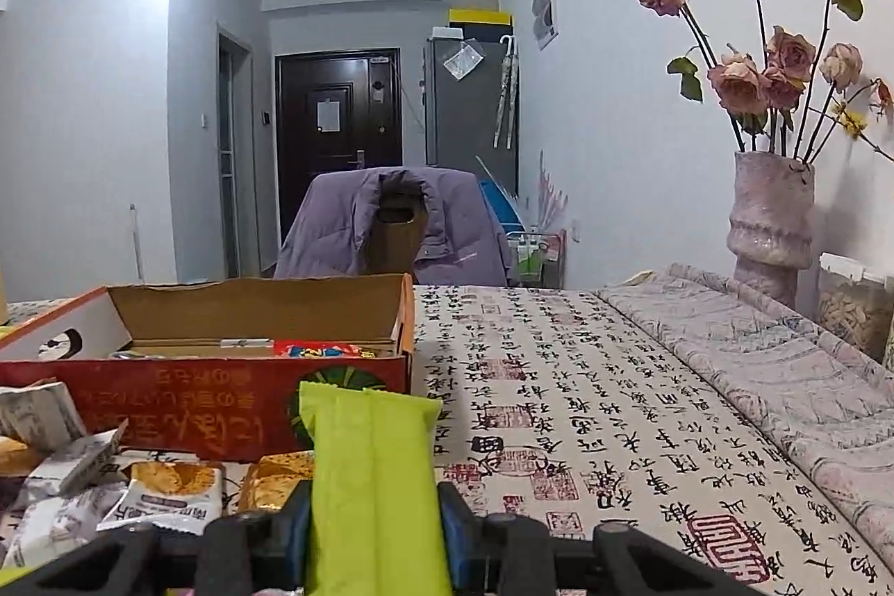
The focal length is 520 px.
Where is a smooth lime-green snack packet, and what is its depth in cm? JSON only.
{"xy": [374, 495], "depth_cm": 11.9}
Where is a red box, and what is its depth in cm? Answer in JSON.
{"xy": [208, 397], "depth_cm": 29.3}
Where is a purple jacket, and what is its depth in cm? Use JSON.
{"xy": [329, 227], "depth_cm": 127.7}
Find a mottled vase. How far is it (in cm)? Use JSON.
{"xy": [767, 224], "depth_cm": 51.2}
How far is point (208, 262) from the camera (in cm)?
333.8
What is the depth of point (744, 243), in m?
0.559
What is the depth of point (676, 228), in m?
1.055
